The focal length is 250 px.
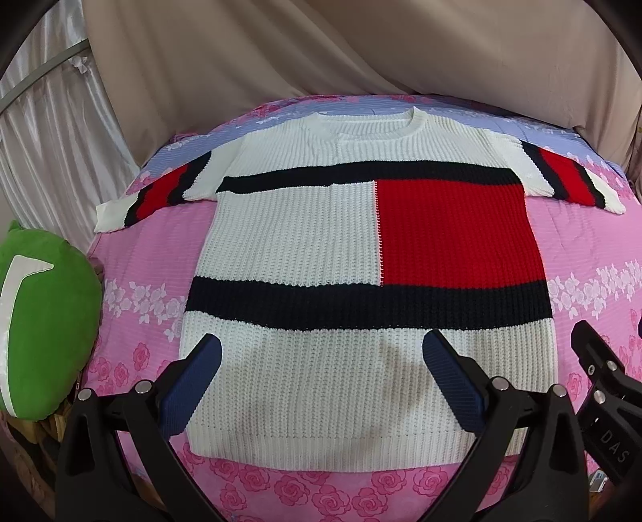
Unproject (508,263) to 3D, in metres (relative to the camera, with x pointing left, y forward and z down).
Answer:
(-0.213, 0.221, 0.001)

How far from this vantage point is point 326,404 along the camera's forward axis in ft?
0.610

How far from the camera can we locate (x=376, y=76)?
0.461 m

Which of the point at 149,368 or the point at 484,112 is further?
the point at 484,112

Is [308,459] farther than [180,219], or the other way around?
[180,219]

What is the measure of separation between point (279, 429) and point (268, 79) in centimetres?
69.3

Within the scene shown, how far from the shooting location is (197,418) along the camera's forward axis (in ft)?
0.606

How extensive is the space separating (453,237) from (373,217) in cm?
9.7

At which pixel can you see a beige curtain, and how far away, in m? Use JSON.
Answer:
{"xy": [321, 52], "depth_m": 0.406}

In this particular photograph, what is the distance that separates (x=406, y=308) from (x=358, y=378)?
0.080 metres

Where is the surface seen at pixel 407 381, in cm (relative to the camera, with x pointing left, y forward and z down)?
(-7.5, 18.5, 10.3)

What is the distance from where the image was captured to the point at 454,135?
354mm

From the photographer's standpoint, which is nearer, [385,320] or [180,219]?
[385,320]

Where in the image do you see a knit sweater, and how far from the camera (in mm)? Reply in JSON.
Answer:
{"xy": [305, 249], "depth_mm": 271}

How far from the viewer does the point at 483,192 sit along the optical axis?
0.913 feet

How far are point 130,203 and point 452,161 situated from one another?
0.628 meters

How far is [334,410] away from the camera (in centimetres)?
18.2

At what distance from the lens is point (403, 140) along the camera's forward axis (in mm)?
359

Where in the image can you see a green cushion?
[44, 321]

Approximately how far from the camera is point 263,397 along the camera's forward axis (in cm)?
19.4
